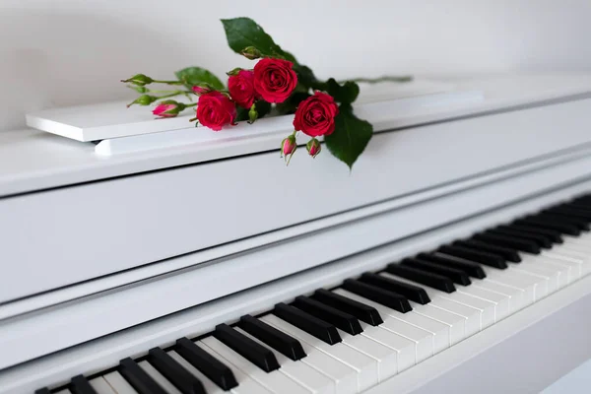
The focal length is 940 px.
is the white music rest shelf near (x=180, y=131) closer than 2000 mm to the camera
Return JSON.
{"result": true}
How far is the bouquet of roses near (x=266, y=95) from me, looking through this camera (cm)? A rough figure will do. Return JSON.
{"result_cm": 97}
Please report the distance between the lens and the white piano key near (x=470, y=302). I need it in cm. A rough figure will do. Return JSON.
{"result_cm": 101}
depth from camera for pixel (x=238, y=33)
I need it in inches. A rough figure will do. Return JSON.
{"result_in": 42}
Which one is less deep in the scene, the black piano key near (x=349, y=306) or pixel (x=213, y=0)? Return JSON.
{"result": "black piano key near (x=349, y=306)"}
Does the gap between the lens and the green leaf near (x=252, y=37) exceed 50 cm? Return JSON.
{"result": true}
